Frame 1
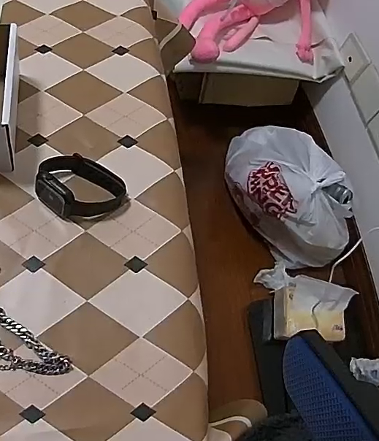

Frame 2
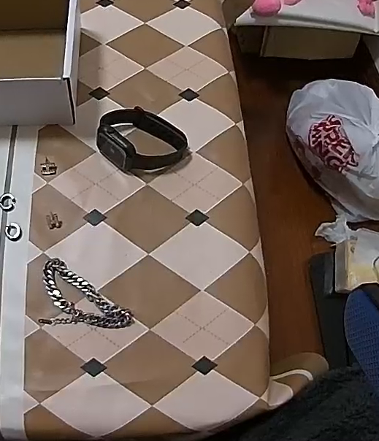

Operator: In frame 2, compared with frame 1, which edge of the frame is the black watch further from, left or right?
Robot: left
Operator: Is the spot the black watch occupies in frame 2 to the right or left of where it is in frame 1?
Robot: right
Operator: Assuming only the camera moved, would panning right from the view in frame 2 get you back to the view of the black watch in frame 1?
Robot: yes
